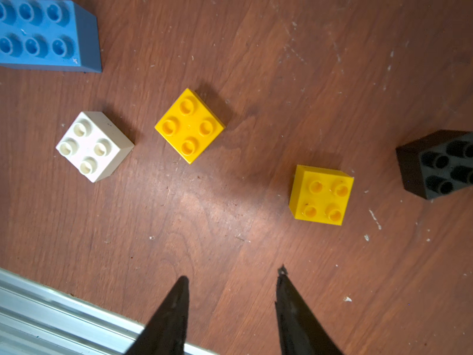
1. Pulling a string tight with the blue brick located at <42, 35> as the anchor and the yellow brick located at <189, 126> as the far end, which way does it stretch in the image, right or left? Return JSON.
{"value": "right"}
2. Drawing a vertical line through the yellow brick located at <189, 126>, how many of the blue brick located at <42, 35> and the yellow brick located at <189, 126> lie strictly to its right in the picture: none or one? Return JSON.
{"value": "none"}
